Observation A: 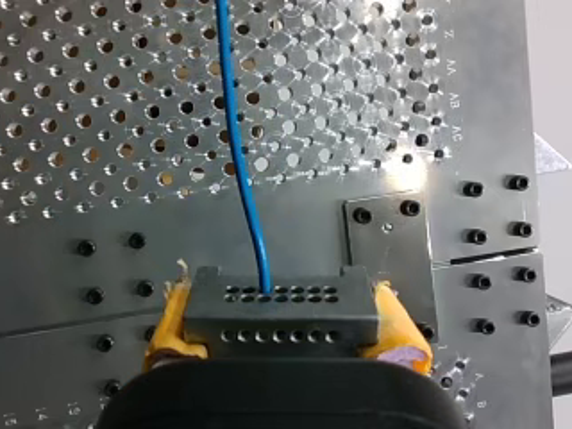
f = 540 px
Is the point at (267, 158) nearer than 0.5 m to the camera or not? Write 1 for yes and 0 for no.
1
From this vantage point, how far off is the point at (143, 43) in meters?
0.319
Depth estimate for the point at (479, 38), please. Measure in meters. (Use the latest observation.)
0.335
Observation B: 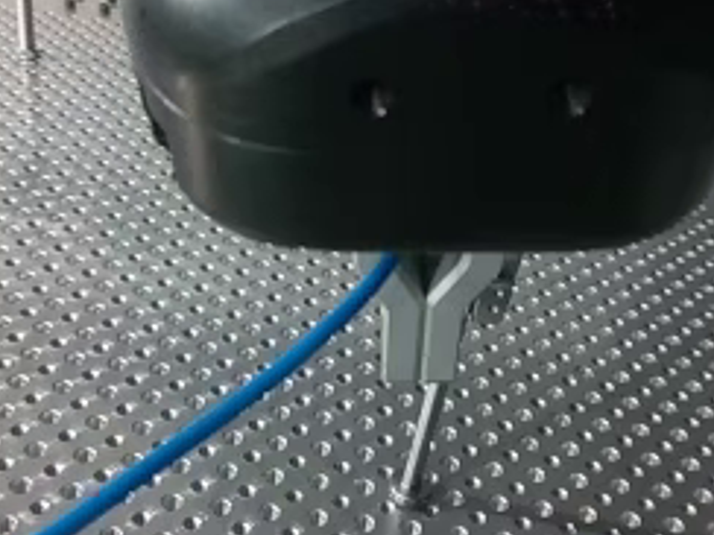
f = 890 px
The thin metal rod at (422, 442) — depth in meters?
0.364
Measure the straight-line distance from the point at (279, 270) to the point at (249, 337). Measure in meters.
0.065
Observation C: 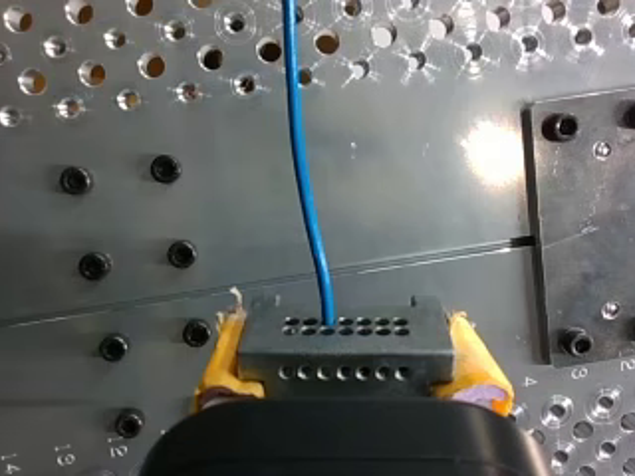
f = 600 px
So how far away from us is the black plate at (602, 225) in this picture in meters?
0.218
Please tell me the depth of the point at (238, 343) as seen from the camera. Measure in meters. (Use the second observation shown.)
0.450
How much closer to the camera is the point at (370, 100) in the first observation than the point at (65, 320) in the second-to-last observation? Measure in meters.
0.117
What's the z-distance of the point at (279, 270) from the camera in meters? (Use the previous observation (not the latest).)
0.511
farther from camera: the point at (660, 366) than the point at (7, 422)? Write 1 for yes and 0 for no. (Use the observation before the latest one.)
1
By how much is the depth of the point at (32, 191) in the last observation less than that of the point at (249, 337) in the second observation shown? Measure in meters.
0.245
